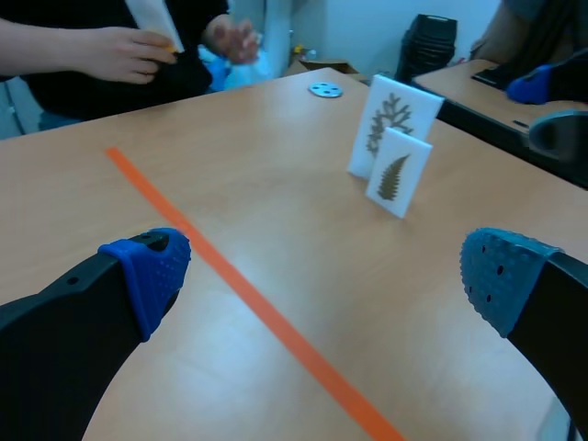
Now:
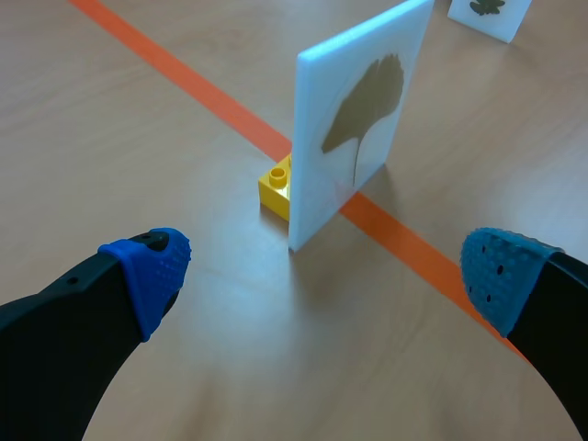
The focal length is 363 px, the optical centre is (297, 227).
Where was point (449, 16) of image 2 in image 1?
[365, 195]
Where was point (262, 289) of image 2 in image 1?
[222, 371]
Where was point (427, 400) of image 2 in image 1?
out of view
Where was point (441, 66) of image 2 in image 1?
[354, 232]
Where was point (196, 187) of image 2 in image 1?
[190, 305]
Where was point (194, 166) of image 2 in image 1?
[191, 291]
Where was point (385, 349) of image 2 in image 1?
[286, 411]
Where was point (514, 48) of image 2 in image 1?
[405, 221]
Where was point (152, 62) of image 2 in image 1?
[171, 216]
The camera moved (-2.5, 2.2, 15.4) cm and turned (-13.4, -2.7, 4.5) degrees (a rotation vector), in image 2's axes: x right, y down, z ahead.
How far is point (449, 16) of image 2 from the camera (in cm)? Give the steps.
Match in image 1: (365, 195)
Lens distortion: small
Corrected for the turn = (365, 195) rotated by (13.4, 2.7, -4.5) degrees = (381, 99)
Disparity in y = 99 - 16 = 83 px
Pixels from centre = 99 - 227 = -128 px
Depth = (focal length × move down - pixels from centre × move ahead) / disparity = (363 × 2.2 - (-128) × 15.4) / 83 = (798.6 - (-1971.2)) / 83 = 2769.8 / 83 = 33.4 cm
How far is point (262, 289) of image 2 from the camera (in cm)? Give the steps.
Match in image 1: (222, 371)
Lens distortion: small
Corrected for the turn = (222, 371) rotated by (13.4, 2.7, -4.5) degrees = (251, 283)
Disparity in x = 251 - 262 = -11 px
Pixels from centre = 251 - 297 = -46 px
Depth = (focal length × move right - pixels from centre × move ahead) / disparity = (363 × (-2.5) - (-46) × 15.4) / (-11) = (-907.5 - (-708.4)) / (-11) = -199.1 / (-11) = 18.1 cm
